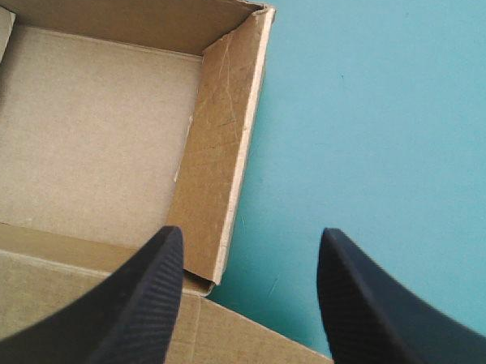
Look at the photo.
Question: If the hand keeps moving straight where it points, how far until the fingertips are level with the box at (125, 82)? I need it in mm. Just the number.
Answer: 263

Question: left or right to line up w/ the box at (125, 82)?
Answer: left

